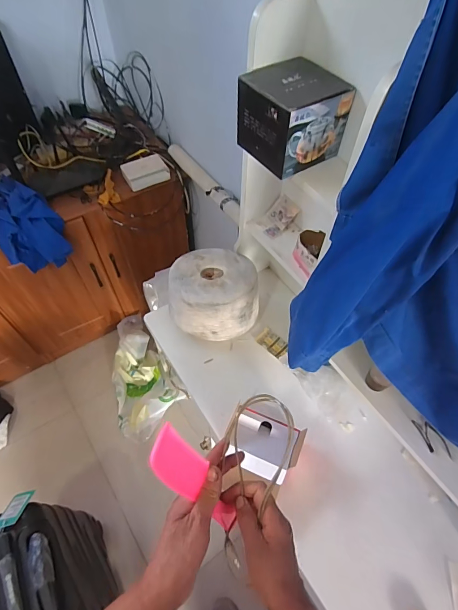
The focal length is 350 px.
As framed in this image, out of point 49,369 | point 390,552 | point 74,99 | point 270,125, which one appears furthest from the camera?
point 49,369

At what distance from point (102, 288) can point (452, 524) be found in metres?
1.281

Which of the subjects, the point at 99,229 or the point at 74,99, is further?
the point at 74,99

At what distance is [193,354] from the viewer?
83.2 cm

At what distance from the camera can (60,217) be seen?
1.095 metres

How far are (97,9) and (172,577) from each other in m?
1.623

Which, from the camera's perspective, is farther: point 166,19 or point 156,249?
point 156,249

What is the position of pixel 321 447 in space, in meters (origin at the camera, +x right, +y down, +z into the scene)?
(0.193, 0.296, 0.711)

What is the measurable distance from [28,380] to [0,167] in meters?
0.837

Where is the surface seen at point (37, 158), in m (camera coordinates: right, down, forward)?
(-0.646, -0.493, 1.219)

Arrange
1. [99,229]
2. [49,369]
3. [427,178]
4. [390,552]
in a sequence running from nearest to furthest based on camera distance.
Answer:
[427,178]
[390,552]
[99,229]
[49,369]

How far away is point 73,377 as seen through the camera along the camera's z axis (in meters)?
1.553

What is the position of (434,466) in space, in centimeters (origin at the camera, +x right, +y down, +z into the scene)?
(35.8, 28.2, 59.1)

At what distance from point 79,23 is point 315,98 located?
121.3 centimetres

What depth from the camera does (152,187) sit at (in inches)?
47.32

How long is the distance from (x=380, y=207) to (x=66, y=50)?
1.395 meters

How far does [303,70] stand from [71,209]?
2.801 feet

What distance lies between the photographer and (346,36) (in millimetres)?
648

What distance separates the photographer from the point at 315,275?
0.579m

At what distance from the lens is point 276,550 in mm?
374

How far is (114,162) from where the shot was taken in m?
1.198

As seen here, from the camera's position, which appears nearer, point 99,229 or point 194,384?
point 194,384

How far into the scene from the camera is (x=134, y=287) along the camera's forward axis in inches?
58.69
